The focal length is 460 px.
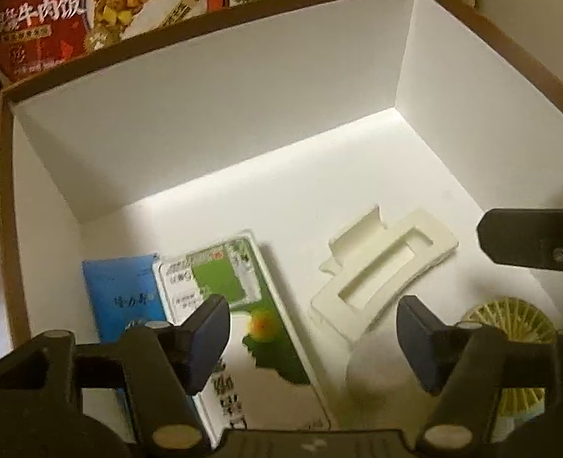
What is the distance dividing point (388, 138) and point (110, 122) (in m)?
0.188

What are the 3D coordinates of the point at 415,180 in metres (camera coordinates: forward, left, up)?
(0.297, -0.089, 0.032)

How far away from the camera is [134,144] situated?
0.827 feet

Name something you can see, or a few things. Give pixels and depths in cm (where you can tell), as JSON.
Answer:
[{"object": "small round fan", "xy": [507, 325]}, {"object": "cream hair clip", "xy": [383, 269], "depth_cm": 24.0}, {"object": "white bottle", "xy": [376, 374], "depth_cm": 22.4}, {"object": "blue packet", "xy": [119, 294], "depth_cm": 23.8}]

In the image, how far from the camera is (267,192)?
0.294 meters

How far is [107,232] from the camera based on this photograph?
278mm

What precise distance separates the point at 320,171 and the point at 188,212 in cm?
9.0

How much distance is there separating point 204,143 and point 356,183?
100mm

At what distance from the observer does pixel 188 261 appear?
23.4 centimetres

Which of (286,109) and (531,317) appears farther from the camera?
(286,109)

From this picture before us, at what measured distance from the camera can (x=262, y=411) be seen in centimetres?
19.4

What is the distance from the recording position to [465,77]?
245 millimetres

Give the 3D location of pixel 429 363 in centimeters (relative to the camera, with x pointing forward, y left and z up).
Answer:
(10.8, -3.6, -3.4)

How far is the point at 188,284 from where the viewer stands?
22.7cm

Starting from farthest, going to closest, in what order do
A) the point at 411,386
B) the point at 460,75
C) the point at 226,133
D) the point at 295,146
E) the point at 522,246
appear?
the point at 295,146 → the point at 226,133 → the point at 460,75 → the point at 411,386 → the point at 522,246

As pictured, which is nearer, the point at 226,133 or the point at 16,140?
the point at 16,140

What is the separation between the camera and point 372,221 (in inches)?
9.43

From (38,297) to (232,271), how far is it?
10.1 cm
